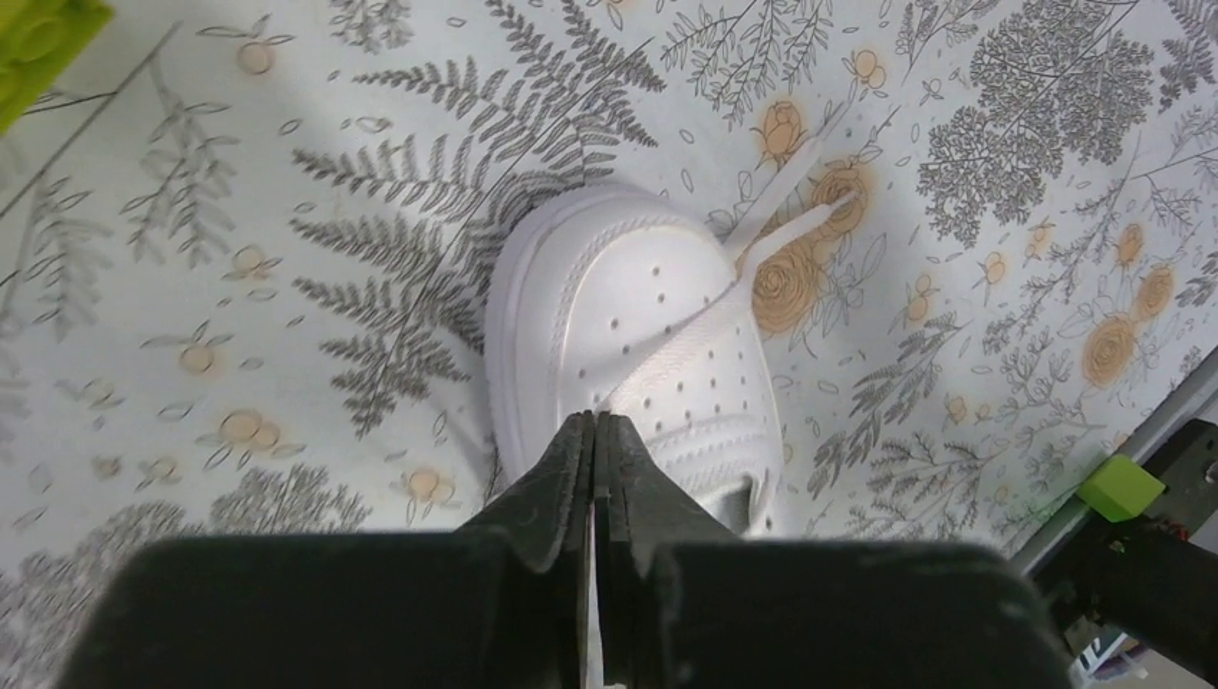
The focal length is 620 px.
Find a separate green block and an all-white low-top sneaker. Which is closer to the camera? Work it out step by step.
Separate green block: pixel (1122, 488), depth: about 33.5 cm
All-white low-top sneaker: pixel (624, 336), depth: about 16.8 cm
Comparison: 16.8 < 33.5
Closer: all-white low-top sneaker
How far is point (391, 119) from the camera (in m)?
0.19
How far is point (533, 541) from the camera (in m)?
0.07
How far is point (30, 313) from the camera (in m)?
0.17
